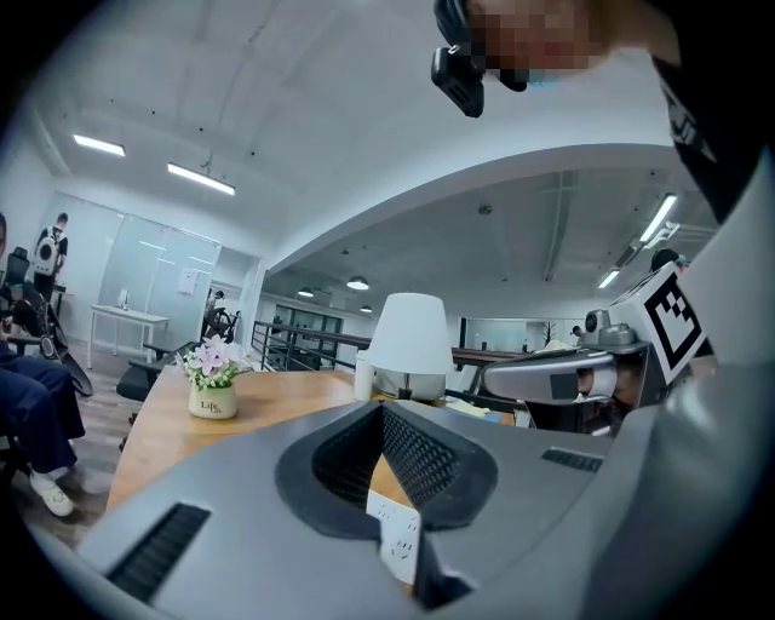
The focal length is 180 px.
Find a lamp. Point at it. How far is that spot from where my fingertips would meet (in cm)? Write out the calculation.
Where the fingertips would meet: pixel (397, 394), depth: about 11.0 cm
Lamp: pixel (409, 343), depth: about 36.1 cm
Ahead = object depth - fingertip depth = 36.1 - 11.0 = 25.1 cm
Right of the fingertips: about 4.1 cm
Down from the fingertips: about 1.2 cm
Distance = sqrt(ahead^2 + right^2 + down^2) = sqrt(25.1^2 + 4.1^2 + 1.2^2) = 25.5 cm
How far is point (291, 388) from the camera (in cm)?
66.3
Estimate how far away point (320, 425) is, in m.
0.070
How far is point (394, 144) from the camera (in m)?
1.593
